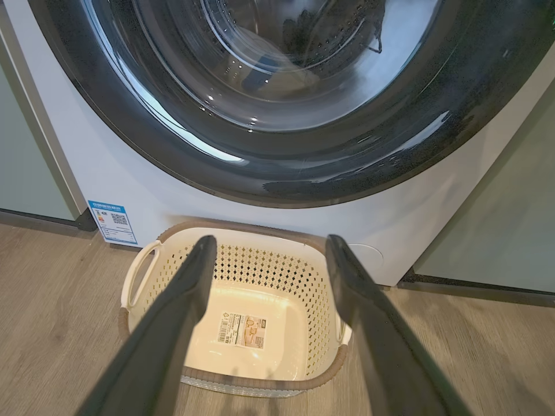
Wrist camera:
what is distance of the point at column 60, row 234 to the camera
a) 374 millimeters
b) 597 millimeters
b) 597 millimeters
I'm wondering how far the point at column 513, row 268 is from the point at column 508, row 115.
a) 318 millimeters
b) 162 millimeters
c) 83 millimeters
a) 318 millimeters
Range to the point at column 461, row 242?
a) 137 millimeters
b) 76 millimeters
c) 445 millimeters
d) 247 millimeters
c) 445 millimeters
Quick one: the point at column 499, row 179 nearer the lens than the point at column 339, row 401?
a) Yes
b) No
a) Yes
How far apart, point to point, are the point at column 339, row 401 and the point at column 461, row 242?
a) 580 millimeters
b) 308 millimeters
b) 308 millimeters
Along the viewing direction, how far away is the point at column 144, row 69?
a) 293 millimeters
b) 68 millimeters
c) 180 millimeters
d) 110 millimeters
a) 293 millimeters
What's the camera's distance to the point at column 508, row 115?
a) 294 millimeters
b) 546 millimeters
a) 294 millimeters
